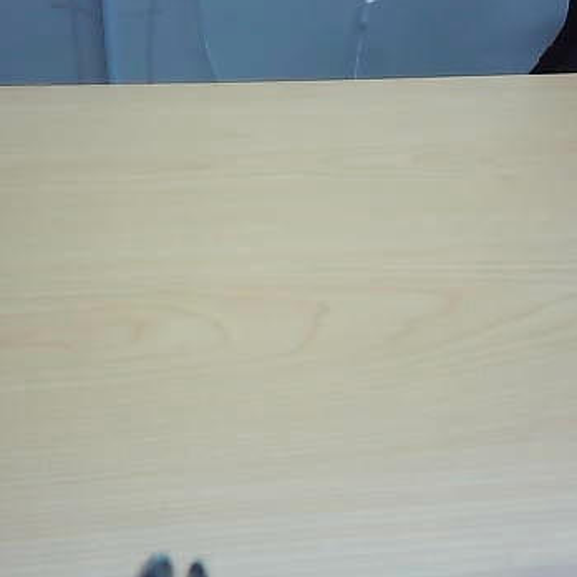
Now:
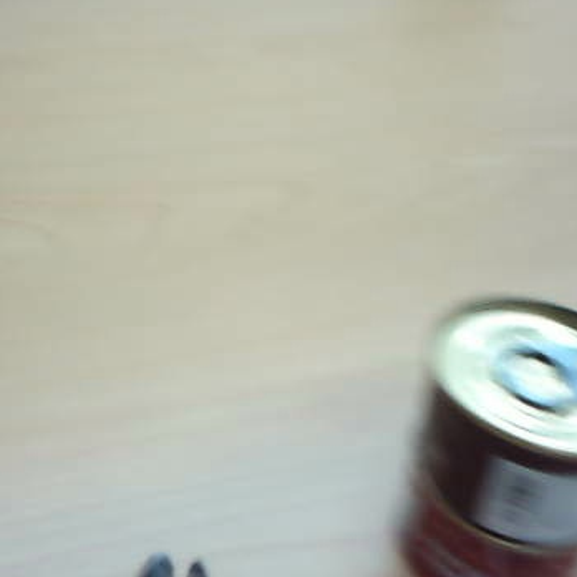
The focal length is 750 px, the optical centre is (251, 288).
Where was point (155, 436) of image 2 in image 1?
[319, 535]
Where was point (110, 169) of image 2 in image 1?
[274, 271]
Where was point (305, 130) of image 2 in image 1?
[460, 244]
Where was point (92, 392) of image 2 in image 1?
[259, 484]
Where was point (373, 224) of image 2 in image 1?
[532, 343]
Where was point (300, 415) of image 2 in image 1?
[462, 530]
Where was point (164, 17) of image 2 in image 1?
[323, 130]
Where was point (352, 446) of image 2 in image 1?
[516, 569]
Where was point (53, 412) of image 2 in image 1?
[225, 499]
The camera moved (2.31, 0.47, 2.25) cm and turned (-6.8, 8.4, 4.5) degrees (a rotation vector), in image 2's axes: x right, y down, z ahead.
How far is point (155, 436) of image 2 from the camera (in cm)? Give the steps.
Same point in image 1: (319, 535)
Lens distortion: small
Without the rotation = (319, 535) rotated by (6.8, -8.4, -4.5) degrees = (223, 437)
Disparity in x = 223 - 155 = 68 px
Pixels from centre = 223 - 251 = -28 px
Depth = (focal length * move right - pixels from centre * move ahead) / disparity = (750 * 2.31 - (-28) * 2.25) / 68 = (1732.5 - (-63)) / 68 = 1795.5 / 68 = 26.4 cm
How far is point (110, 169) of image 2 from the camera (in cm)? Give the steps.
Same point in image 1: (274, 271)
Lens distortion: small
Without the rotation = (274, 271) rotated by (6.8, -8.4, -4.5) degrees = (158, 183)
Disparity in x = 158 - 110 = 48 px
Pixels from centre = 158 - 251 = -93 px
Depth = (focal length * move right - pixels from centre * move ahead) / disparity = (750 * 2.31 - (-93) * 2.25) / 48 = (1732.5 - (-209.25)) / 48 = 1941.75 / 48 = 40.5 cm
